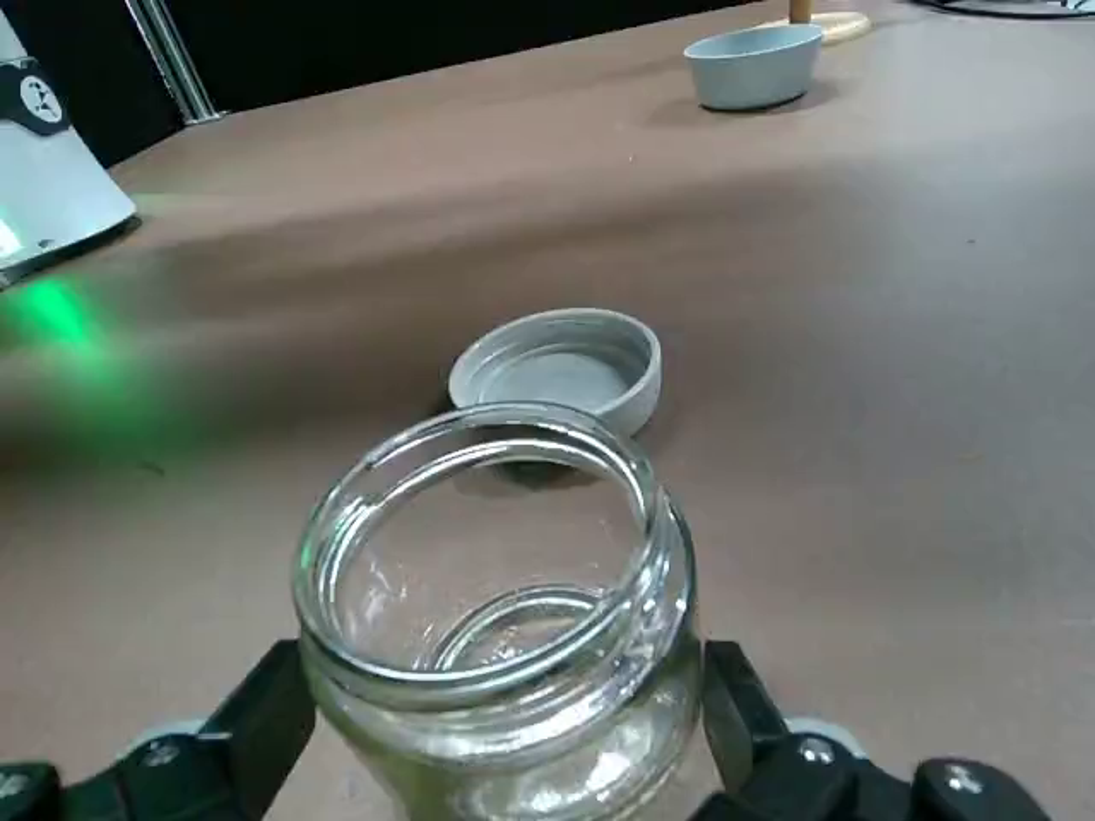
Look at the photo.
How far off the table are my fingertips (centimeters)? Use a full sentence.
The tool tip's height over the table is 2.7 centimetres.
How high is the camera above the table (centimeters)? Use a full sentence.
The lens's height over the table is 16.0 centimetres.
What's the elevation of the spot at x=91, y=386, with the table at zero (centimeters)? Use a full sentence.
Relative to the table, the height of the spot at x=91, y=386 is 0.0 centimetres.
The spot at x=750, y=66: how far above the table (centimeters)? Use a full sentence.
Relative to the table, the height of the spot at x=750, y=66 is 3.8 centimetres.
